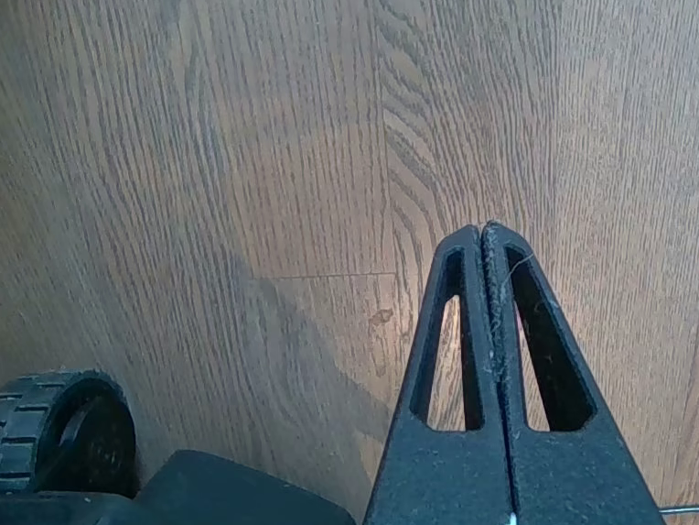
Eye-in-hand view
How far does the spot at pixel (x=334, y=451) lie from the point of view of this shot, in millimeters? The distance from the camera to the spot at pixel (x=334, y=451) is 557 millimeters.
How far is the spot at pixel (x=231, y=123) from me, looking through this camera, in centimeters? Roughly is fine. The camera sees the spot at pixel (x=231, y=123) at a depth of 45 centimeters.
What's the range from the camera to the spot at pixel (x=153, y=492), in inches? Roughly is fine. The camera sees the spot at pixel (x=153, y=492) at a depth of 19 inches.
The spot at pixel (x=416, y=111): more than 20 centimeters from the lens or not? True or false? true
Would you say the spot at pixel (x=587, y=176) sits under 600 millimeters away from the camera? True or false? true
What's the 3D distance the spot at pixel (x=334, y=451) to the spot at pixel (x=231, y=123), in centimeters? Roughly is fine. Straight-line distance, the spot at pixel (x=334, y=451) to the spot at pixel (x=231, y=123): 31 centimeters.
